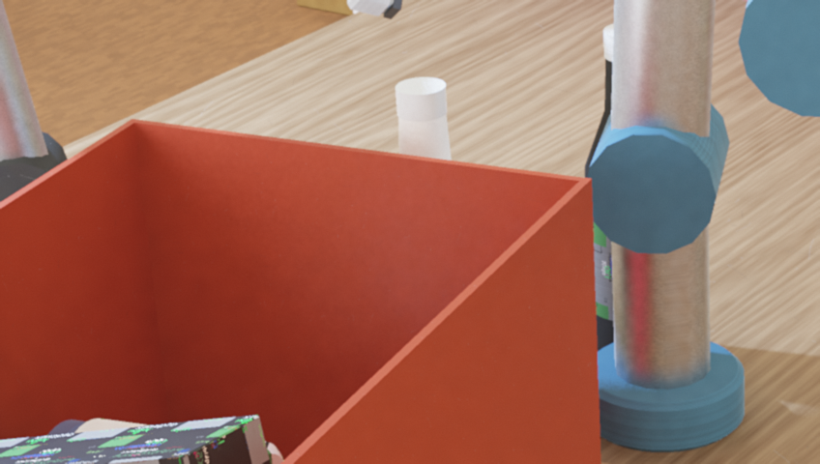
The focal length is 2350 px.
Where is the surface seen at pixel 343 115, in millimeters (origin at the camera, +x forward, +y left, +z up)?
(2022, 57, 100)

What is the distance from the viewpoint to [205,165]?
1401 millimetres

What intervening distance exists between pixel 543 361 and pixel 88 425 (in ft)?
0.84

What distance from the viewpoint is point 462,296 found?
116.2cm

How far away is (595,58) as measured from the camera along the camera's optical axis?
6.938 feet

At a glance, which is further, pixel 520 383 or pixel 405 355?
pixel 520 383

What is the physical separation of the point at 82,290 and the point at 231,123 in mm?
649

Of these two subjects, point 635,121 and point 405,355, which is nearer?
point 405,355

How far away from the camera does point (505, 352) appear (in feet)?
3.98

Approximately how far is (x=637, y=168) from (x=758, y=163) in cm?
50.4

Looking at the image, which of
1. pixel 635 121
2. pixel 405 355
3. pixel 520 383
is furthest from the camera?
pixel 635 121

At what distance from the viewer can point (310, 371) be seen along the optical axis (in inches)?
56.14

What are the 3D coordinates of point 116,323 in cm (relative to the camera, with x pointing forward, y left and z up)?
(142.4, 17.8, -5.5)

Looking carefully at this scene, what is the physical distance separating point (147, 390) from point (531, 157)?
0.54m

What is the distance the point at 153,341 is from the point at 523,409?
0.31 metres

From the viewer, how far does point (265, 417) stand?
1.46 meters

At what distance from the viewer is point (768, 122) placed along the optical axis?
76.65 inches

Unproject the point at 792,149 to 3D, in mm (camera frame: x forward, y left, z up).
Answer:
(1890, -308, 67)

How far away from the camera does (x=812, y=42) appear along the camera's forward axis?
1127 millimetres

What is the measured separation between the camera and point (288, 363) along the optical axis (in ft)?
4.70

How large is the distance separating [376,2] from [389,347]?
22.6cm

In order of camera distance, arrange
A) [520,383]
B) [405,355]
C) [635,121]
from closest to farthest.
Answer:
[405,355]
[520,383]
[635,121]
